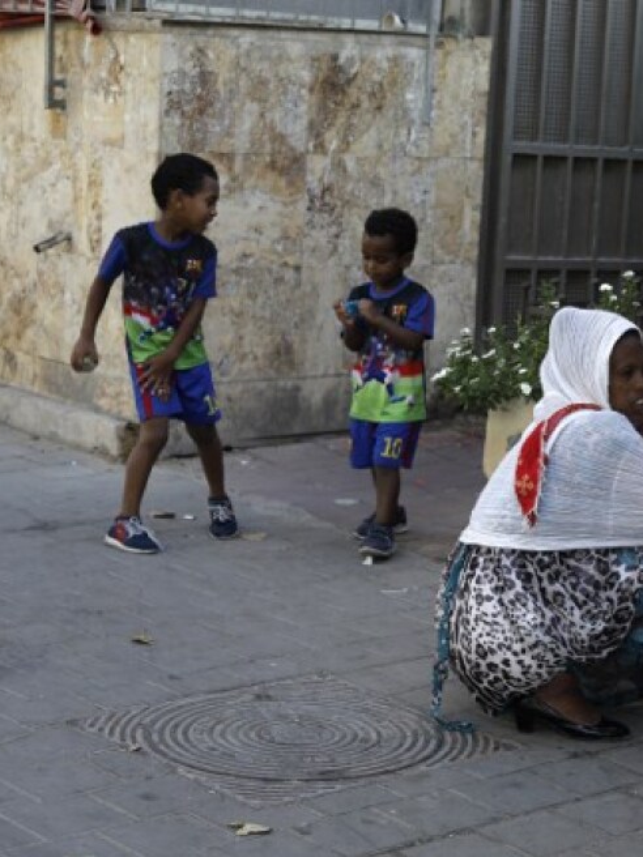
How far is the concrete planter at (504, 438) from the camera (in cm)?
905.5
